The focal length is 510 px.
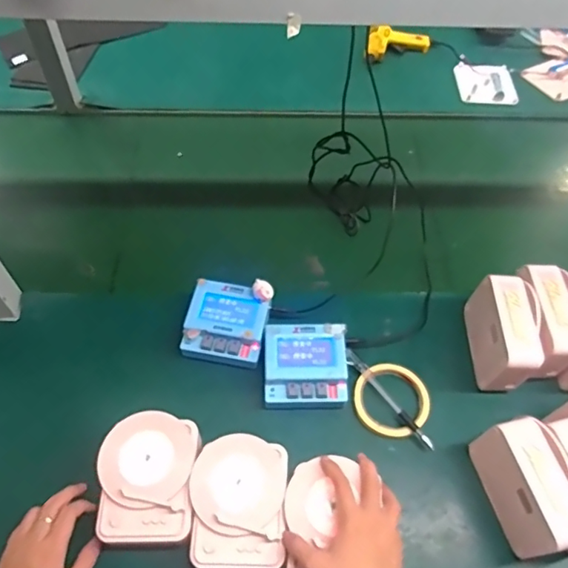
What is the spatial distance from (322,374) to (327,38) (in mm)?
682

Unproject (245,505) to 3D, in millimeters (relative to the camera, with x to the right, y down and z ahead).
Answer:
(-41, 233, 541)

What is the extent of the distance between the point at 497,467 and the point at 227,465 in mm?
295

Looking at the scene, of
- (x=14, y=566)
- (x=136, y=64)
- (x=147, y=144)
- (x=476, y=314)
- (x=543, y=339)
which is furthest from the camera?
(x=136, y=64)

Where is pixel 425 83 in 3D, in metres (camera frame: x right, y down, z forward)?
(0.278, -0.395, 1.011)

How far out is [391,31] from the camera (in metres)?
1.066

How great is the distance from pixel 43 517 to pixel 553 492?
0.520 m

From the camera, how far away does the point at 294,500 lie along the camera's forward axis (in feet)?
1.784

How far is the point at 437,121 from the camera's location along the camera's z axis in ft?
3.145

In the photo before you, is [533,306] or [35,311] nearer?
[533,306]

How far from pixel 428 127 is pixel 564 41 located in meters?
0.415

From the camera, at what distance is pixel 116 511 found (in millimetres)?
534

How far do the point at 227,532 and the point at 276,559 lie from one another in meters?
0.057

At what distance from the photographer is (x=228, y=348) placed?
65.6cm

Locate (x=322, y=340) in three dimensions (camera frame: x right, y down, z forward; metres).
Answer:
(0.048, 0.072, 0.649)

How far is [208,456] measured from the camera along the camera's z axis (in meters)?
0.565

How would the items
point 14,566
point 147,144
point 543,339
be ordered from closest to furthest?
point 14,566 < point 543,339 < point 147,144

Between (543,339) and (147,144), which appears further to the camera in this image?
(147,144)

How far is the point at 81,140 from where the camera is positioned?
3.025ft

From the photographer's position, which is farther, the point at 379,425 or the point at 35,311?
the point at 35,311

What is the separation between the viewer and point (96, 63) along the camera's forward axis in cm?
100.2

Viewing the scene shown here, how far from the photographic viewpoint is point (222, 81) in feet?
3.369

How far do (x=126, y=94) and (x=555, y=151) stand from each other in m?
0.829
